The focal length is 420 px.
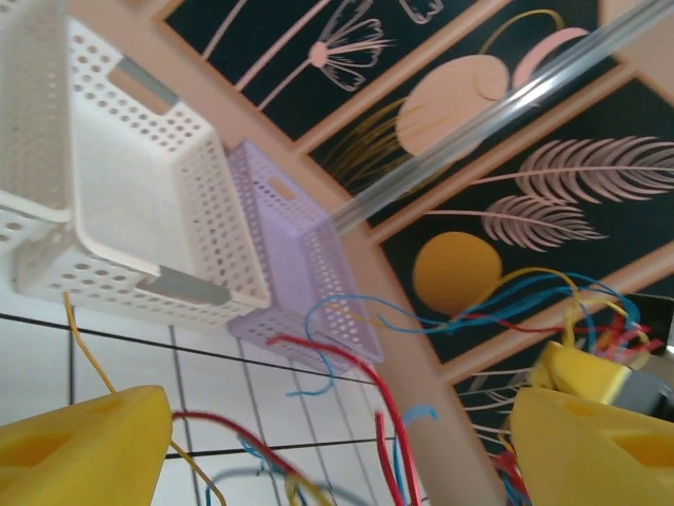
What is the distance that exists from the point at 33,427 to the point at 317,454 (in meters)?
0.476

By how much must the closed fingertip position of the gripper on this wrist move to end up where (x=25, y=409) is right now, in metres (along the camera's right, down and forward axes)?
(-0.197, 0.063, 0.167)

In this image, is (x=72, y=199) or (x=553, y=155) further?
(x=553, y=155)

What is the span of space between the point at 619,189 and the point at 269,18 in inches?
26.57

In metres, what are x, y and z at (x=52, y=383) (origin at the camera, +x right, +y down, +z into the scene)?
(-0.194, 0.088, 0.283)

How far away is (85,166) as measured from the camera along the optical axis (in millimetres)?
426

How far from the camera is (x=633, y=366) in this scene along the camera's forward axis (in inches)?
10.51

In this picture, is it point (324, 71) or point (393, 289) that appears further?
point (393, 289)

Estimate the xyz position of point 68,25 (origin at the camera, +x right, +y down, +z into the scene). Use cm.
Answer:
(-25.5, -22.0, 39.5)

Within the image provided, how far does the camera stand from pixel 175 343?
40.2 centimetres

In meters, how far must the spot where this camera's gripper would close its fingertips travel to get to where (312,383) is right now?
0.512

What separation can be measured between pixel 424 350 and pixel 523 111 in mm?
555

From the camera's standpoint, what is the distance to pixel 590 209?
77.3 cm

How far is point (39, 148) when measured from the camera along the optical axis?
0.320 metres

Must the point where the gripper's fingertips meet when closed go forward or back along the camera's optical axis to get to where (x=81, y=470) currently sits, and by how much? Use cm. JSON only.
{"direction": "back", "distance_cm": 3.0}

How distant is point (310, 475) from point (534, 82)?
860 mm

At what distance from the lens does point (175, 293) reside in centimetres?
34.7

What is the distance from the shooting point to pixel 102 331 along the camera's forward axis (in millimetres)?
340

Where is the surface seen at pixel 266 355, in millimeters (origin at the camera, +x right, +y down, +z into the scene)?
(-86, 126, 525)

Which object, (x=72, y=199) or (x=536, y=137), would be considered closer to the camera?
(x=72, y=199)

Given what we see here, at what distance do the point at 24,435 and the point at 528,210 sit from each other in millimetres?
887

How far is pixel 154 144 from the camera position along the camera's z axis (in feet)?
1.780

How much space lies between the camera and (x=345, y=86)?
73.1 centimetres

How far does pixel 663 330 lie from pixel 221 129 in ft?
2.146

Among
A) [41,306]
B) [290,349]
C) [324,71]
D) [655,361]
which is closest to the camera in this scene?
[655,361]

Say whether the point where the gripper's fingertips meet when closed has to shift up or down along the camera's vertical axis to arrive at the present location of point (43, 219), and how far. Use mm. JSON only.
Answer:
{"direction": "up", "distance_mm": 56}

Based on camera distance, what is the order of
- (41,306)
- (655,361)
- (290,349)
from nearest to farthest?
(655,361) < (41,306) < (290,349)
